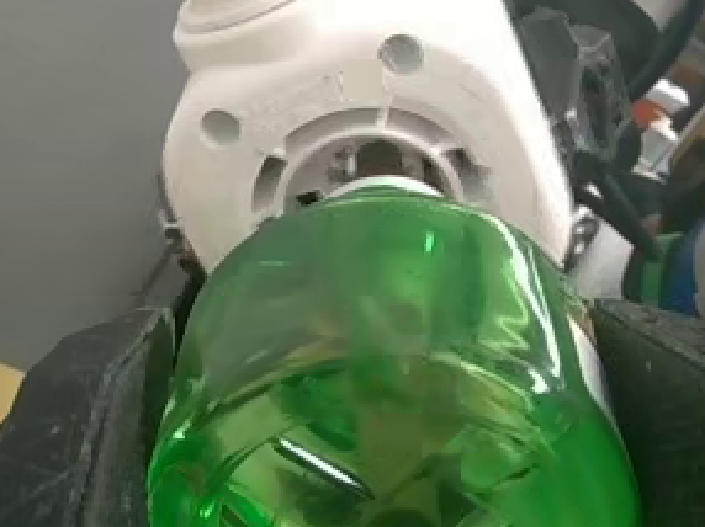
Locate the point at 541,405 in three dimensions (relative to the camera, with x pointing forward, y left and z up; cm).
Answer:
(8.2, -1.6, -1.2)

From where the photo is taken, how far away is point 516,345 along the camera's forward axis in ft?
0.280

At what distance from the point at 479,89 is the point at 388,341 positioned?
5.6 centimetres

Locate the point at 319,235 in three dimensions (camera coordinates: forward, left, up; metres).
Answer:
(0.099, 0.003, 0.003)

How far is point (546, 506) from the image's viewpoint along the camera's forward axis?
86mm

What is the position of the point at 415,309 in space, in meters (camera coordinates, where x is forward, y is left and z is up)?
(0.086, -0.005, -0.004)

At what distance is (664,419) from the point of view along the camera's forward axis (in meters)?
0.085

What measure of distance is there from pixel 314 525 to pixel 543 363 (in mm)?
26

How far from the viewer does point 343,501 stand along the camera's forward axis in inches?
3.50

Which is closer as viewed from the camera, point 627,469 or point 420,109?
point 627,469

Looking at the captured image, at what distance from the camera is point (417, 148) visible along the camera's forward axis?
0.429ft

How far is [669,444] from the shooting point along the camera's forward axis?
83 millimetres

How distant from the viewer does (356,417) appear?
84mm

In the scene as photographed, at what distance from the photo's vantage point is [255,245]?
104 millimetres

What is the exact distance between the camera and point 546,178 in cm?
13.9

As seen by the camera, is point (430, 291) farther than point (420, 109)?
No

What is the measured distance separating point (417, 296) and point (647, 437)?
2.4cm
